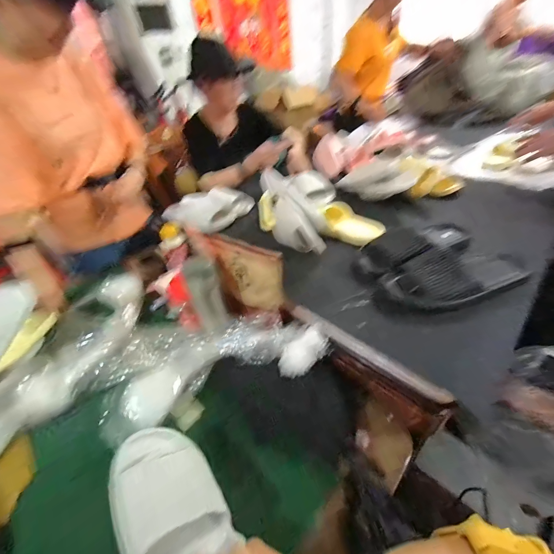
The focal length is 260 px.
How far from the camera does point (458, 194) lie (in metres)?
0.772

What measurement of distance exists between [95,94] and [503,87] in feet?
5.954

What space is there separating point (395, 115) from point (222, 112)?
1.361 metres

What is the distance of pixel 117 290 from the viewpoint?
72.0 cm

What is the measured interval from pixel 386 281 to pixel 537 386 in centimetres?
31.5

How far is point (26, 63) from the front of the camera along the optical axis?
658 mm

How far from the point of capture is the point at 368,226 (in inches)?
26.52

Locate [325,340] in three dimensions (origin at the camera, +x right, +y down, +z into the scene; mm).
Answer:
(86, 114, 475)

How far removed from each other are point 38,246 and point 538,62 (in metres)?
2.709

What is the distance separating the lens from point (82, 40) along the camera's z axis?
1900 millimetres

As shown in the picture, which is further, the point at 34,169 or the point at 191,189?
the point at 191,189

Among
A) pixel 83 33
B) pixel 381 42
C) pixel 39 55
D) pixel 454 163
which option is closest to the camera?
pixel 39 55

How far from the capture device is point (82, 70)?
75.1 cm

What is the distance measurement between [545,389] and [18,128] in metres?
1.288

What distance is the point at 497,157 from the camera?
0.924 meters

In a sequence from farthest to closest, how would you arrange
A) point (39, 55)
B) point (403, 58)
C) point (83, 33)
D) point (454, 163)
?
point (83, 33) > point (403, 58) > point (454, 163) > point (39, 55)

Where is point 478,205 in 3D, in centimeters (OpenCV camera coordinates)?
(56.5, -20.2, 74.2)

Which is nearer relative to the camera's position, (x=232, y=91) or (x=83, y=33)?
(x=232, y=91)

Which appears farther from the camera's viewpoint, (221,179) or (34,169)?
(221,179)

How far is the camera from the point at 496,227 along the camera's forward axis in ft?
2.362

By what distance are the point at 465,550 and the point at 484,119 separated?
1.934 meters

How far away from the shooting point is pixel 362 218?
2.284 ft

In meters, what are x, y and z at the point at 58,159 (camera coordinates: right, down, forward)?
(-0.631, -0.340, 0.764)
